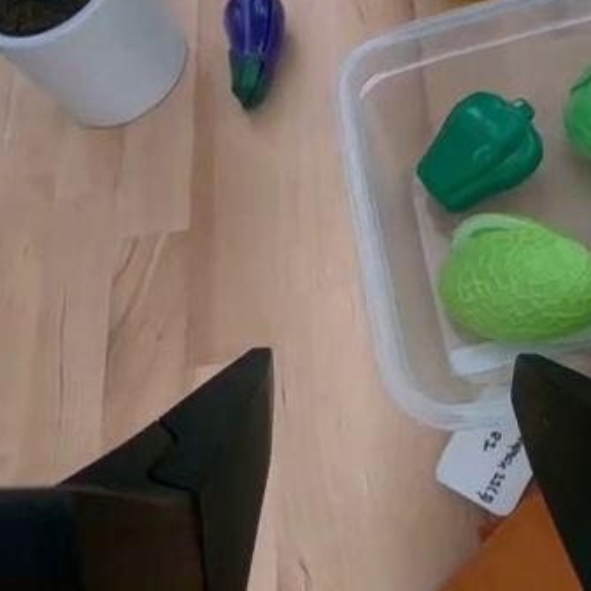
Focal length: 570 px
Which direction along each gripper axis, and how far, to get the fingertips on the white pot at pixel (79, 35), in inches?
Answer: In the end effector's own frame, reaching the white pot at pixel (79, 35) takes a move of 5.7 inches to the left, 2.8 inches up and 8.9 inches forward.
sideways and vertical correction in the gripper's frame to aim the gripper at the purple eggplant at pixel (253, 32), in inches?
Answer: It's 2.2 inches to the left and 2.9 inches up in the gripper's frame.
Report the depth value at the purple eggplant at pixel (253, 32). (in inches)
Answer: Maybe 12.7 inches.
